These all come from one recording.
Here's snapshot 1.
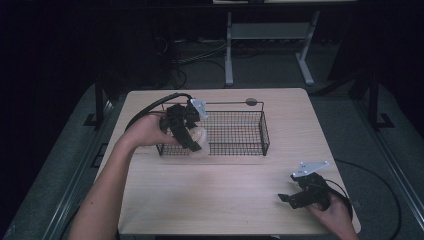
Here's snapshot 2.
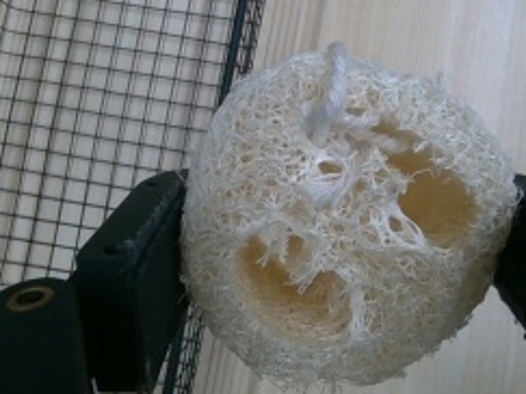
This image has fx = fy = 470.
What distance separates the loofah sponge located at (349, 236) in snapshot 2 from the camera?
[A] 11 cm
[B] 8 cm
B

